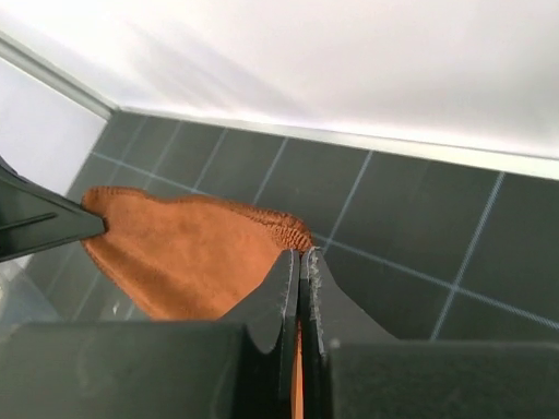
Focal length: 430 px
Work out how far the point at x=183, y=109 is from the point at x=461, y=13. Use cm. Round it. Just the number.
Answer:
44
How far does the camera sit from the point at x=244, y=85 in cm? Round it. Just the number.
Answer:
42
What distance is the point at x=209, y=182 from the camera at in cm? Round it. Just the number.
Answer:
48
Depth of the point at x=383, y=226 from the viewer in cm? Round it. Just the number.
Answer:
32
